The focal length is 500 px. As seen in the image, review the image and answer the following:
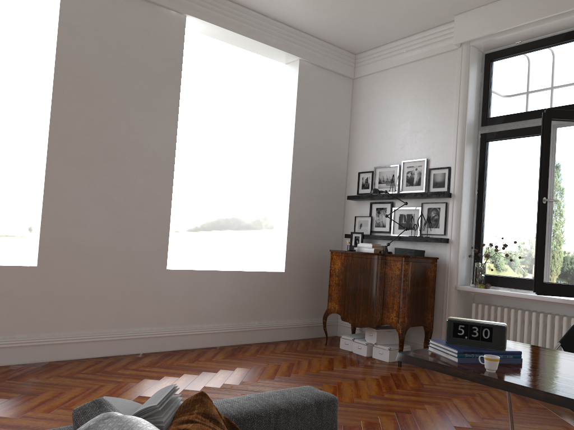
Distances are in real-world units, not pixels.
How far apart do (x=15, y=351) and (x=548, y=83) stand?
19.2ft

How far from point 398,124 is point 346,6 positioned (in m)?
1.59

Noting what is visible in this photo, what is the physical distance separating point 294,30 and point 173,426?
5813mm

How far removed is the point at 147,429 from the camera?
1141 mm

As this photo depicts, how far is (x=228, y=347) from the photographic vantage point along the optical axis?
5741 millimetres

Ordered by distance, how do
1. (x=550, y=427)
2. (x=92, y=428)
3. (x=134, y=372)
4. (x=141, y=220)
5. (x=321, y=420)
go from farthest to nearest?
1. (x=141, y=220)
2. (x=134, y=372)
3. (x=550, y=427)
4. (x=321, y=420)
5. (x=92, y=428)

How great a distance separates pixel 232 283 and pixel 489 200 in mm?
3111

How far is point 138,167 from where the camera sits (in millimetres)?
5121

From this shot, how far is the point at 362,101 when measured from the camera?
6.93 metres

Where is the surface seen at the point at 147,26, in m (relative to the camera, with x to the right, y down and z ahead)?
(-1.45, -2.08, 5.16)

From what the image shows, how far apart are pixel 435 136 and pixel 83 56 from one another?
396cm

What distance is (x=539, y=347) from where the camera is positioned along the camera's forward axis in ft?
9.25

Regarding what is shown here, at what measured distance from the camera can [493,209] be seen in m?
5.62

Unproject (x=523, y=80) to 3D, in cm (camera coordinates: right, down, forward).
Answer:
(260, -160, 547)

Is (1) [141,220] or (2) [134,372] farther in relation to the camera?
(1) [141,220]

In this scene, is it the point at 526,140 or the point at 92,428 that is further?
the point at 526,140

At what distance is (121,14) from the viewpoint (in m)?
4.99

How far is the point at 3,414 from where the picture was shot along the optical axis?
326 cm

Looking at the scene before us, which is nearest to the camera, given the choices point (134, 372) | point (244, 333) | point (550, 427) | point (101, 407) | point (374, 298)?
point (101, 407)

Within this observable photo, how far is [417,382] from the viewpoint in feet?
15.7

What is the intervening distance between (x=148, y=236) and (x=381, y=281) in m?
2.59

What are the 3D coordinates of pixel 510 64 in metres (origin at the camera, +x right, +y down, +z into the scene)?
(2.52, -1.82, 5.60)

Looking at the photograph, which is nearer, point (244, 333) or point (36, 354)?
point (36, 354)
